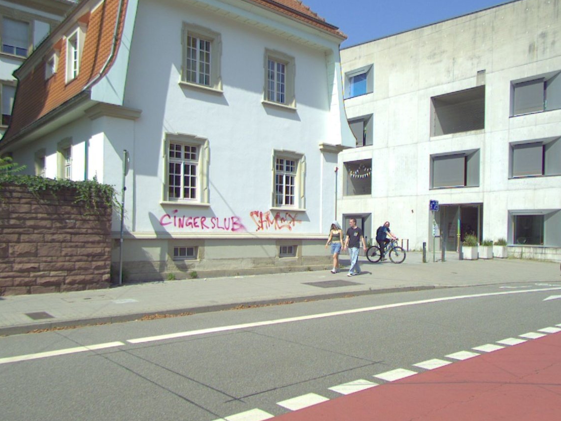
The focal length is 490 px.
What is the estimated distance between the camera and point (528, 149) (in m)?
27.3

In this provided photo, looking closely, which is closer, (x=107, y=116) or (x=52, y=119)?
(x=107, y=116)

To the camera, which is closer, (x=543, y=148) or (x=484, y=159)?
(x=543, y=148)

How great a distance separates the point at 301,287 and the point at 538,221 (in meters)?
26.1

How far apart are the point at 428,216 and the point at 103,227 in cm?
2416

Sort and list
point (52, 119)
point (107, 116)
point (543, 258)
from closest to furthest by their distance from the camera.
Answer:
point (107, 116) < point (52, 119) < point (543, 258)

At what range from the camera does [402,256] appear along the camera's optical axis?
2534 centimetres

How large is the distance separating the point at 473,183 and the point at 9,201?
84.3ft

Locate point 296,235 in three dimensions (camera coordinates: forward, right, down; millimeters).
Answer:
(16333, 524, 796)

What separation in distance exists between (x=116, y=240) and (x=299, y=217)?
256 inches

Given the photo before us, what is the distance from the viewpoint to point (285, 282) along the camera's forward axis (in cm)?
1311

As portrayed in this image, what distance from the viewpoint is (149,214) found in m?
13.0

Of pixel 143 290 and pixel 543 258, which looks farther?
pixel 543 258

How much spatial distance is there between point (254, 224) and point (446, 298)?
6.26 metres

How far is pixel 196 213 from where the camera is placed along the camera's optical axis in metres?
14.0

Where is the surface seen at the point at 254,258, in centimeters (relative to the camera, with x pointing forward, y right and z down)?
(1524, -81, 143)

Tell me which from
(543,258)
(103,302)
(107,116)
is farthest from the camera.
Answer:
(543,258)

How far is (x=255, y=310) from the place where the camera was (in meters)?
9.41

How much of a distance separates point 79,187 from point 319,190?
8.68 meters

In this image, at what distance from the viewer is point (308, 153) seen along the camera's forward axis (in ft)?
55.7

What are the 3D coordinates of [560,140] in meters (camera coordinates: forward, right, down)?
(26.10, 14.37, -3.47)

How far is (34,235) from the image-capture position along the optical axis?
10295 mm

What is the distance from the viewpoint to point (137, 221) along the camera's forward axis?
42.1 ft
